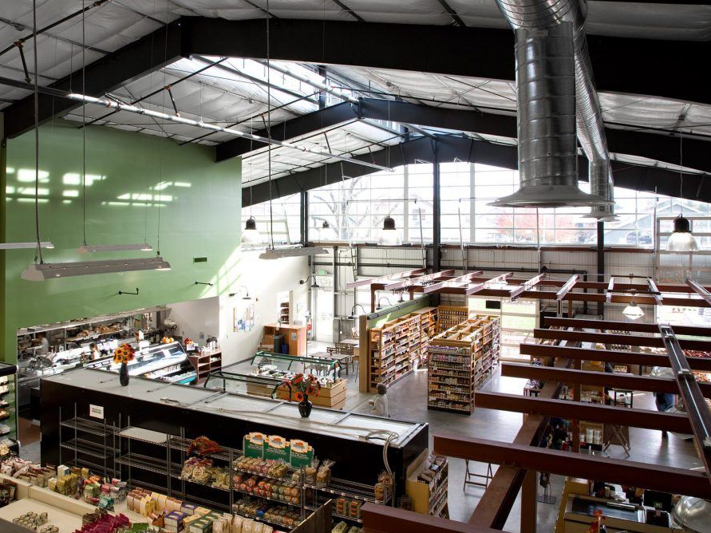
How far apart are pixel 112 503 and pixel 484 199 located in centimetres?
1477

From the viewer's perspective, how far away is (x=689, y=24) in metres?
4.39

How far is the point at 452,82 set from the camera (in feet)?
28.2

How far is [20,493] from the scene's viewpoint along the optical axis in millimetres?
5889

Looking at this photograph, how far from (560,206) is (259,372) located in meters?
10.6

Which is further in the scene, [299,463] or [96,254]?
[96,254]

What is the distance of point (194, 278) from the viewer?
14957mm

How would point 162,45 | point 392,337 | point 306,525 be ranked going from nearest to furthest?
point 306,525 → point 162,45 → point 392,337

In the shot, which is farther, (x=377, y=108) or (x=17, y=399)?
(x=377, y=108)

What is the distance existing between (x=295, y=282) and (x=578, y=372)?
17.3 metres

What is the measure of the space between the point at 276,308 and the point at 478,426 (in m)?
9.53

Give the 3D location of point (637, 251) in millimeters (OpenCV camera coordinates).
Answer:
(8550, -448, 16291)

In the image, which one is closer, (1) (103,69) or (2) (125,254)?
(1) (103,69)

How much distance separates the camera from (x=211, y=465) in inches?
260

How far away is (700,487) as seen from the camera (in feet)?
5.55

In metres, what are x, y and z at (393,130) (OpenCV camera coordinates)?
(1.22, -4.37, 16.97)

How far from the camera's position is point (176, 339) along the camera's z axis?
15966 millimetres

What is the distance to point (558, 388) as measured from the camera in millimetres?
3530

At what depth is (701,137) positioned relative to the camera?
808 centimetres

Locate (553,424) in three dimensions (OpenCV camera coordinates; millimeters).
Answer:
(3465, 2764, 9362)

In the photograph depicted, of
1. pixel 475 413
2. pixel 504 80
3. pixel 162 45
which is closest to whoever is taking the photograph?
pixel 504 80

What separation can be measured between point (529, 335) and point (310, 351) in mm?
7579

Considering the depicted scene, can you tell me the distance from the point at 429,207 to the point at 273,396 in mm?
11772
